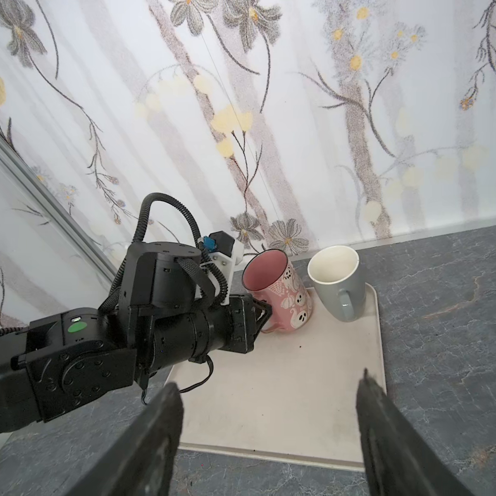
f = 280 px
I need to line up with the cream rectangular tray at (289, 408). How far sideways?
Seen from the wrist camera, the cream rectangular tray at (289, 408) is offset from the fingertips by 3.4 cm right.

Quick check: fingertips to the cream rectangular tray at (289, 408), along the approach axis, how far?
The fingertips would draw level with the cream rectangular tray at (289, 408) after a forward move of 19.3 cm.

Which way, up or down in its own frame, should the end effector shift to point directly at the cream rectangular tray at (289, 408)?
To aim directly at the cream rectangular tray at (289, 408), the end effector must shift, in its own frame, down.

